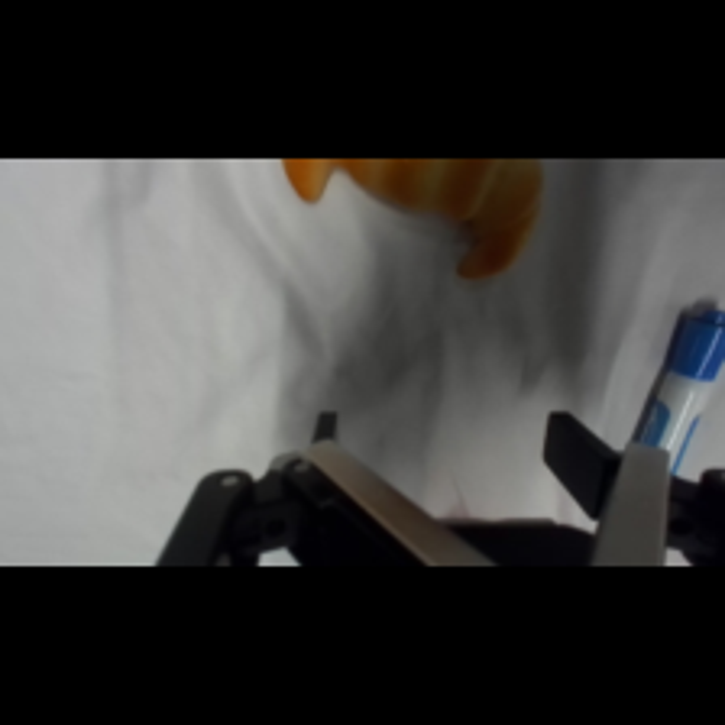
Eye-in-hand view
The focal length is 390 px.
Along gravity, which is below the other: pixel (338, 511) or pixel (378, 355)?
pixel (378, 355)
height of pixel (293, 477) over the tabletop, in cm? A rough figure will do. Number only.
10
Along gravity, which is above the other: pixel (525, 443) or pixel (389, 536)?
pixel (389, 536)
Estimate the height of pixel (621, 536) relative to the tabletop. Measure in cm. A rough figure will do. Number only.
12
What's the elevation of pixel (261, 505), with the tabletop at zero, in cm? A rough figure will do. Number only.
11
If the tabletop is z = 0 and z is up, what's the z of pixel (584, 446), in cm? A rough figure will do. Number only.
7
